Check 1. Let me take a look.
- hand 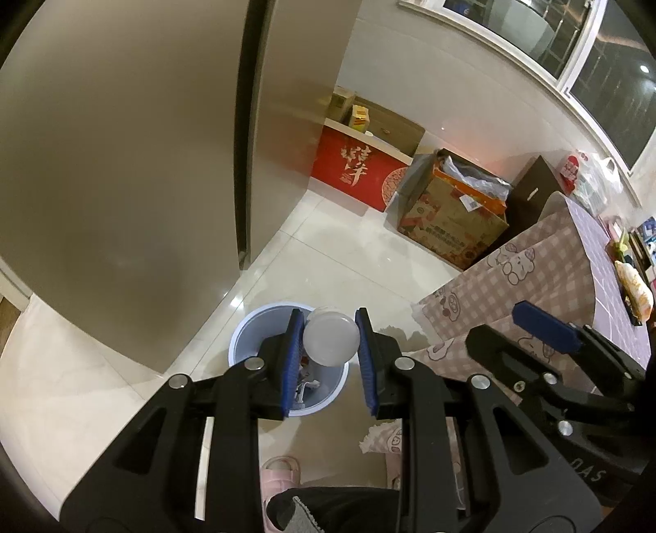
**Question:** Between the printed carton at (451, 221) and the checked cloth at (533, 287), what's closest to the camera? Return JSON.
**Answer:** {"answer": "checked cloth"}

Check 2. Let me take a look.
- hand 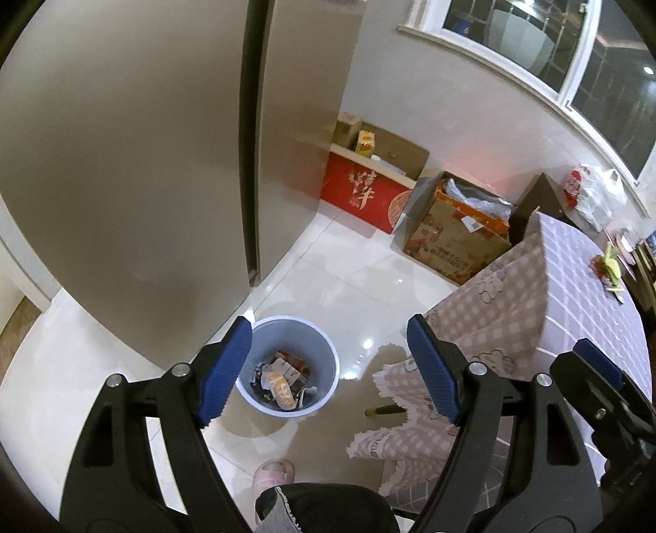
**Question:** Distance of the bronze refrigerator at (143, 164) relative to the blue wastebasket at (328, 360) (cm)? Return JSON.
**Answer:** {"answer_cm": 55.4}

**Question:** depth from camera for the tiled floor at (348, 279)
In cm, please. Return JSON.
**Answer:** {"answer_cm": 101.4}

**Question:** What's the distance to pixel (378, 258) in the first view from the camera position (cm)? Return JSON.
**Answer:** {"answer_cm": 100.8}

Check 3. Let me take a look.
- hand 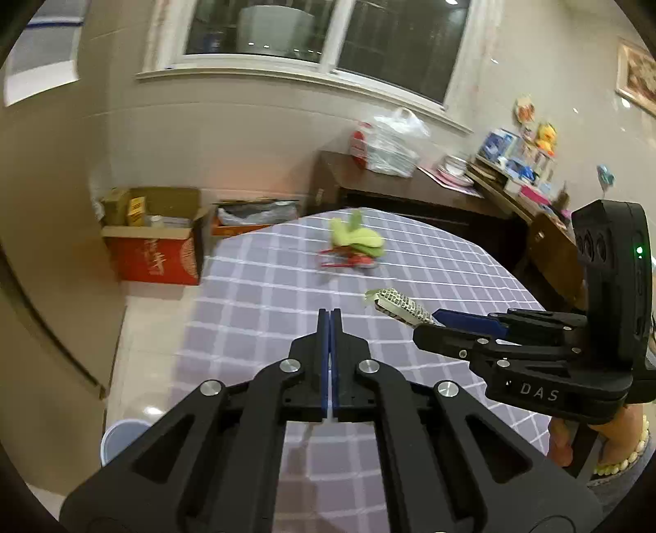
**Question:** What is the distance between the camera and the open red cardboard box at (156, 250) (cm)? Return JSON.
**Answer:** {"answer_cm": 89.1}

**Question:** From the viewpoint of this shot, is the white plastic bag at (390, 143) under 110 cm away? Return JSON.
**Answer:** {"answer": true}

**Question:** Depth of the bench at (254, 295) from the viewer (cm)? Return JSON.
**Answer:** {"answer_cm": 26.0}

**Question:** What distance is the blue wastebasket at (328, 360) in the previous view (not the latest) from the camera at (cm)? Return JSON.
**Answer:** {"answer_cm": 57.4}

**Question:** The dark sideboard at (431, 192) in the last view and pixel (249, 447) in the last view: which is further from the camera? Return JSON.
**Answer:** {"answer": "dark sideboard at (431, 192) in the last view"}

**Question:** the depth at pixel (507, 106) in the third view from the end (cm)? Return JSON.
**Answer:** {"answer_cm": 73.9}

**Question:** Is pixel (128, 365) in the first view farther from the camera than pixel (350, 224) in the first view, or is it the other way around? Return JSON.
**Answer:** {"answer": "pixel (350, 224) in the first view"}

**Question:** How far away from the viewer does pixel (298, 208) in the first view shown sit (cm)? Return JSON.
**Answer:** {"answer_cm": 105.1}

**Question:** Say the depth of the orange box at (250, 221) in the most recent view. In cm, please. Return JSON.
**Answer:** {"answer_cm": 94.2}

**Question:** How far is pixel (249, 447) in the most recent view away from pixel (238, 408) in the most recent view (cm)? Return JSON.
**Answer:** {"answer_cm": 1.9}

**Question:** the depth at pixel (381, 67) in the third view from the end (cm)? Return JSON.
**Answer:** {"answer_cm": 87.4}

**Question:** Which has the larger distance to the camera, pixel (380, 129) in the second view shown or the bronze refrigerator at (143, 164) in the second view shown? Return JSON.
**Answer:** {"answer": "pixel (380, 129) in the second view shown"}

